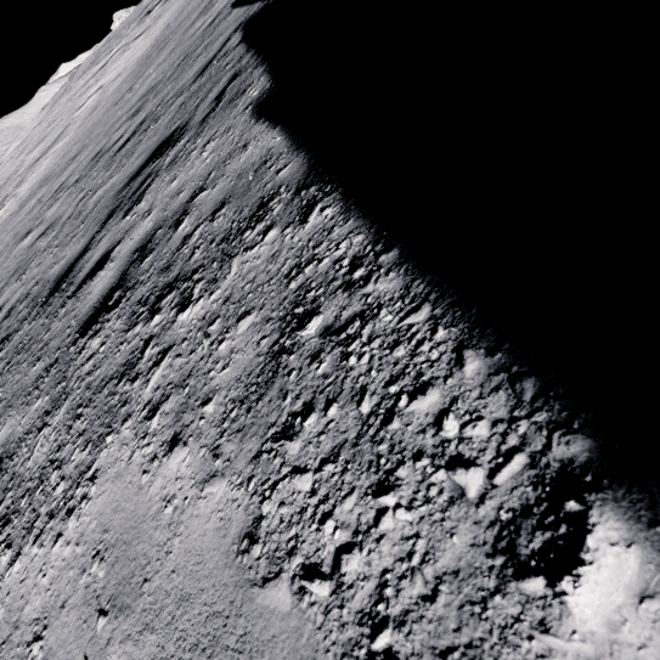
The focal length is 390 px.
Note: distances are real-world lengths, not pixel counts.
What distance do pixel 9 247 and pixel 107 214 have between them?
7.12m

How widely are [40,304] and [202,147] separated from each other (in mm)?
2756

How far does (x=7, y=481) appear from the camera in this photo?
2.21 meters

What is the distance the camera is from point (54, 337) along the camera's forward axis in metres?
3.27

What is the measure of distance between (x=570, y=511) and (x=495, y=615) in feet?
0.63

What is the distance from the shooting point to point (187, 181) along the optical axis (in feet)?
10.3

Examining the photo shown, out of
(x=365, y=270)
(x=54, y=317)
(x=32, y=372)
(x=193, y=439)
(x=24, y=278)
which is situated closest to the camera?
(x=365, y=270)

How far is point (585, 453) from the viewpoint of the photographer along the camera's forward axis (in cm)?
60

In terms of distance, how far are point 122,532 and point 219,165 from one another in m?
2.40

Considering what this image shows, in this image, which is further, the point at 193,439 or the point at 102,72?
the point at 102,72

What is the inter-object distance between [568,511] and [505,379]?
0.79 feet

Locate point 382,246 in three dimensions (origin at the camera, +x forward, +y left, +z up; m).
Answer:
(1.18, -0.16, 0.25)

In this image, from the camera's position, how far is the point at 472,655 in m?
0.57

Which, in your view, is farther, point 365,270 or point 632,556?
point 365,270

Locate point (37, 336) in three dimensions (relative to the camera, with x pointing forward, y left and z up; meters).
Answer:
(3.74, 2.80, -0.06)

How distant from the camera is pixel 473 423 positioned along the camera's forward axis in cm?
73

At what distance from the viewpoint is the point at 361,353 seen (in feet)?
3.30

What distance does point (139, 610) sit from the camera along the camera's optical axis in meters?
1.05

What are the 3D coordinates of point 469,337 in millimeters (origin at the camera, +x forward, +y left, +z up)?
(833, -301, -16)

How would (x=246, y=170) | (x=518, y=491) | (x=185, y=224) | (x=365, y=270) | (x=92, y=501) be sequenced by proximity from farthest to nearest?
(x=185, y=224) → (x=246, y=170) → (x=92, y=501) → (x=365, y=270) → (x=518, y=491)

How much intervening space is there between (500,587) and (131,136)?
8.49 metres

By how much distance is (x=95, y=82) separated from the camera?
68.6ft

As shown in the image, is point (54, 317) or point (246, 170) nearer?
point (246, 170)
